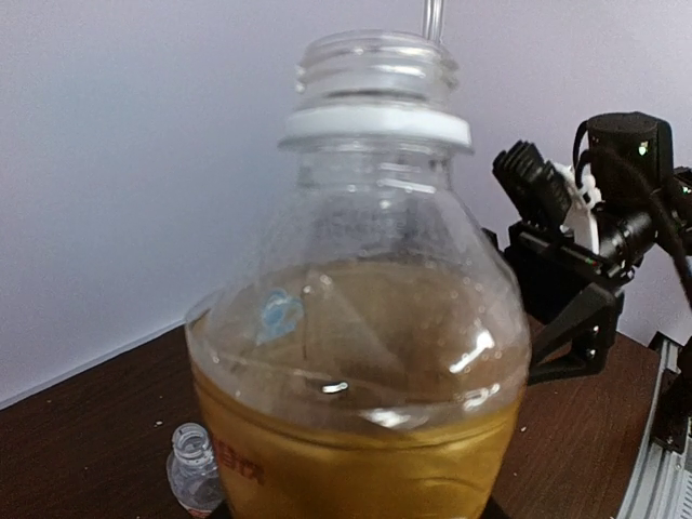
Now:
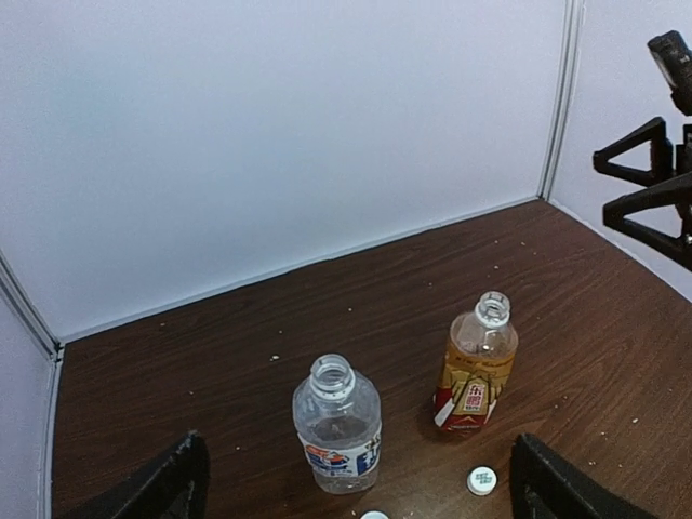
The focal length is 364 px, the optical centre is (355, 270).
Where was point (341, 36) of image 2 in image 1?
[195, 95]
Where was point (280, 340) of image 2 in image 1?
[161, 405]
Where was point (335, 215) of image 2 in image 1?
[203, 273]
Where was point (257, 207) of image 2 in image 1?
[126, 273]
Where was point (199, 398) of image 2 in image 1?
[95, 471]
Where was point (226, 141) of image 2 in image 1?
[90, 210]
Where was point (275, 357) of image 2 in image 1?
[158, 423]
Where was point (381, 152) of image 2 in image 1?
[241, 207]
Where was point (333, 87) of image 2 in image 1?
[189, 146]
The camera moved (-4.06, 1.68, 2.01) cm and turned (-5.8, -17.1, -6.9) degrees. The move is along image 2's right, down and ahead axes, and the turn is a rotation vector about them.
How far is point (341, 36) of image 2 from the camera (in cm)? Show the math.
Match in image 1: (195, 95)
Lens distortion: too large to triangulate
Depth ≈ 47.6 cm
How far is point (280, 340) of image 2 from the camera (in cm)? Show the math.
Match in image 1: (161, 405)
Lens distortion: too large to triangulate
Depth ≈ 50.9 cm
